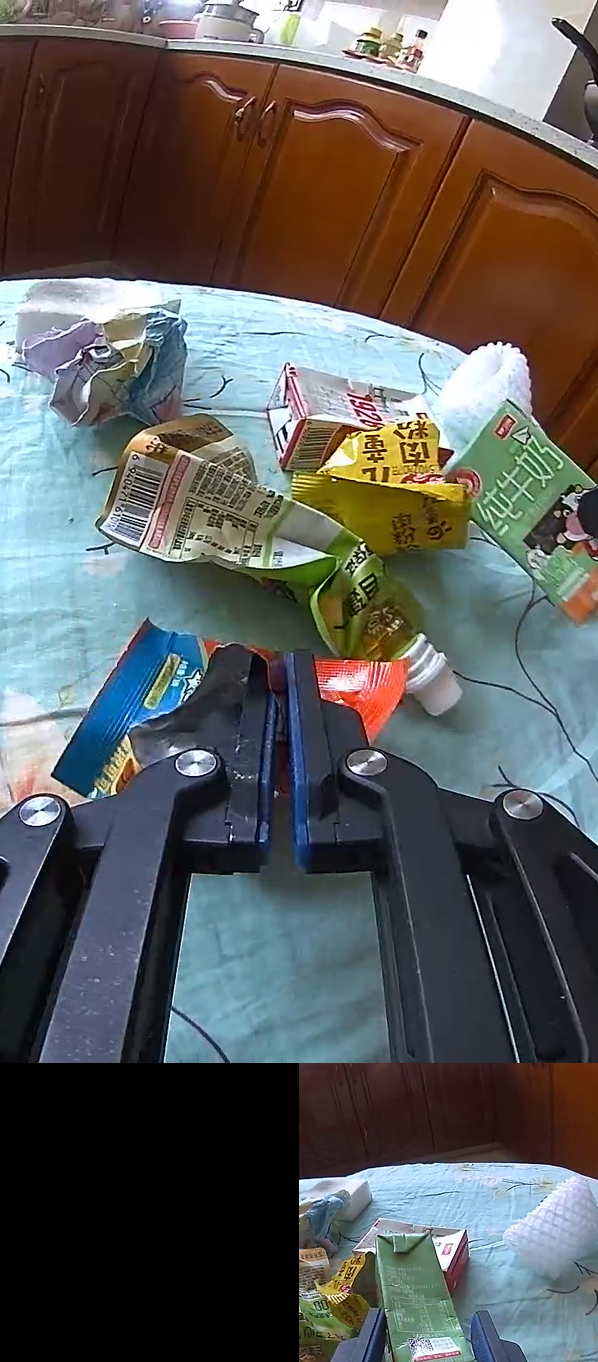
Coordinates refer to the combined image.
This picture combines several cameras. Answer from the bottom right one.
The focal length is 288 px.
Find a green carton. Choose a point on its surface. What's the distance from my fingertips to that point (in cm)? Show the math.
Where the fingertips would meet: at (428, 1321), depth: about 12.9 cm
Green carton: at (421, 1310), depth: about 12.3 cm
Forward = object depth - fingertip depth = 12.3 - 12.9 = -0.6 cm
Right of the fingertips: about -0.4 cm
Down from the fingertips: about -0.7 cm
Distance = sqrt(forward^2 + right^2 + down^2) = sqrt((-0.6)^2 + (-0.4)^2 + (-0.7)^2) = 1.0 cm
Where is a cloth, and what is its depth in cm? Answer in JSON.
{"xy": [537, 1328], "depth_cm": 18.0}
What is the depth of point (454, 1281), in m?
0.217
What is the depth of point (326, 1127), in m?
1.300
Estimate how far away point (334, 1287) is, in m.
0.187
